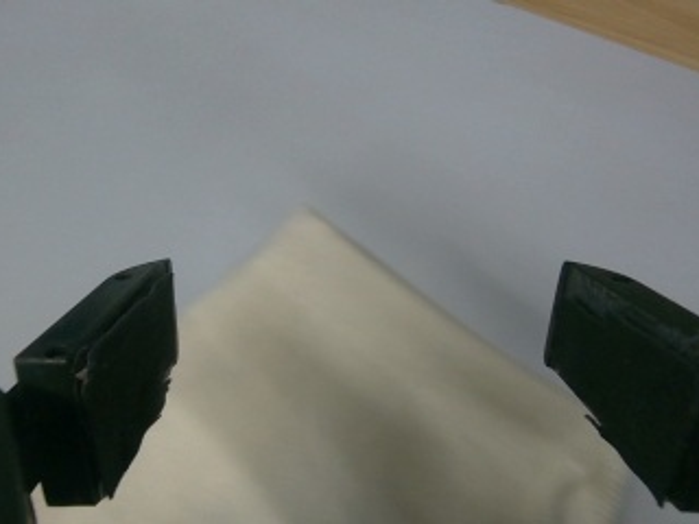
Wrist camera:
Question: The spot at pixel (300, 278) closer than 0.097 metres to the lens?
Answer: No.

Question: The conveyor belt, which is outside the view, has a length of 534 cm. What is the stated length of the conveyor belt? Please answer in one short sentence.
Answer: The stated length of the conveyor belt is 534 cm.

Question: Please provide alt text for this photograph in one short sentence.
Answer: A beige cloth lies on a pale grey surface between two dark gripper fingers.

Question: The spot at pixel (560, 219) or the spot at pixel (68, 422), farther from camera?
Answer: The spot at pixel (560, 219).

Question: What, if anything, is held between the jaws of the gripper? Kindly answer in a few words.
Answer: Nothing; the jaws are open.

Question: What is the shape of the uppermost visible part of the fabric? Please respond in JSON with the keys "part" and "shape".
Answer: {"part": "uppermost visible part of the fabric", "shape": "pointed corner"}

